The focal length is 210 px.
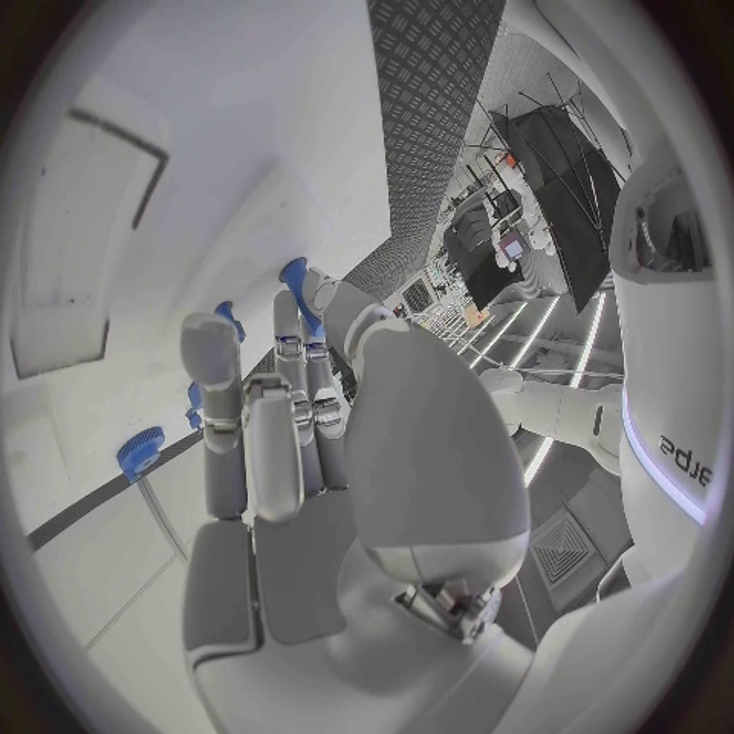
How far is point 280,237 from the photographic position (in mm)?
100

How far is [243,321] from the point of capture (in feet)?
0.462

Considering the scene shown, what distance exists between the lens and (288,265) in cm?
12.2

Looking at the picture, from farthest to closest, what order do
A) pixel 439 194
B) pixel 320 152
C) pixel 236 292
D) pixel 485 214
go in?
pixel 485 214 → pixel 439 194 → pixel 236 292 → pixel 320 152

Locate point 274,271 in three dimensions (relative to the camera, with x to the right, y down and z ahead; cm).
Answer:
(-5.5, -4.8, 11.9)

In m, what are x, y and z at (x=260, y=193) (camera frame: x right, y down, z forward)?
(-0.042, -0.058, 0.069)

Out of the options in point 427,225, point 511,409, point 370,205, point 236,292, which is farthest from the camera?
point 511,409

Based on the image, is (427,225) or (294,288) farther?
(427,225)

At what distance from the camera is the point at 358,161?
91 millimetres

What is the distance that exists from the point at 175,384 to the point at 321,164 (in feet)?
0.537

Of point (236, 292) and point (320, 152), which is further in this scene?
point (236, 292)

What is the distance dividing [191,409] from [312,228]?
0.623 ft

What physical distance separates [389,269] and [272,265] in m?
0.259

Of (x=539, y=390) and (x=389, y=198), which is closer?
(x=389, y=198)

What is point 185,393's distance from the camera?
5.98 inches

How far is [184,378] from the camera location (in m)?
0.130

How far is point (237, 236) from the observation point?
0.076 metres

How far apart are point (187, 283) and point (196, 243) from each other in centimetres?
1.9

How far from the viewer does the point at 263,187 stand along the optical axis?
6.7 centimetres

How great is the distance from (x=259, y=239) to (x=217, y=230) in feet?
0.084

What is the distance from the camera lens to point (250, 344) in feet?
0.601

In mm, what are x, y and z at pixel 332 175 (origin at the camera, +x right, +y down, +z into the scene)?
(-14, -79, 88)

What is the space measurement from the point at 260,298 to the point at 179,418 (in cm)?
17.6
